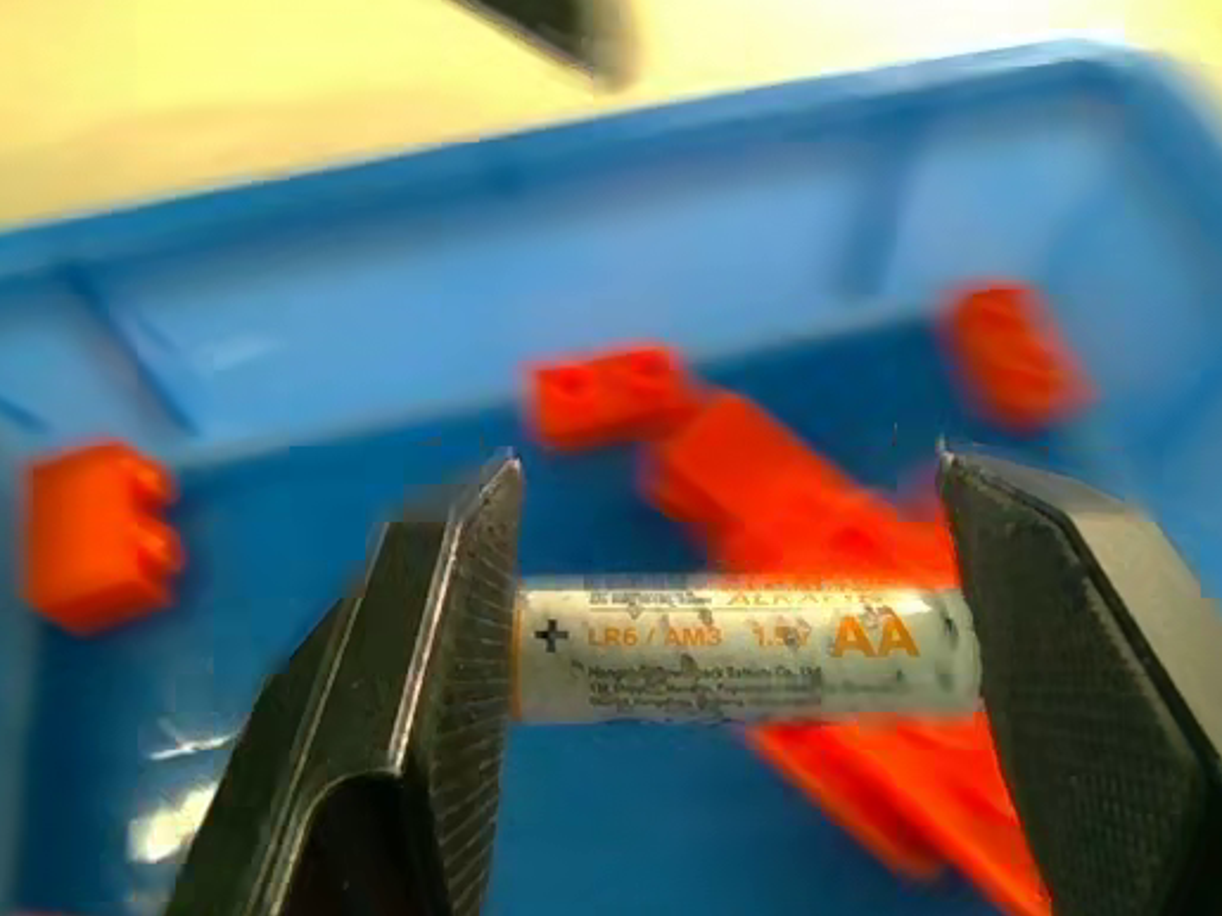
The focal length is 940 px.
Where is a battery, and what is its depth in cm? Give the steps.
Pixel: (622, 646)
Edges: (744, 581), (746, 721)
Size in the image = √((746 − 744)² + (721 − 581)²) = 140 px
True size ≈ 1.5 cm
Depth = focal length × true size / size in the image = 940 × 1.5 / 140 = 10.1 cm
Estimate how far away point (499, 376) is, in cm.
20.5
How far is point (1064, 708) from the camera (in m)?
0.072
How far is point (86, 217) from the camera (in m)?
0.163
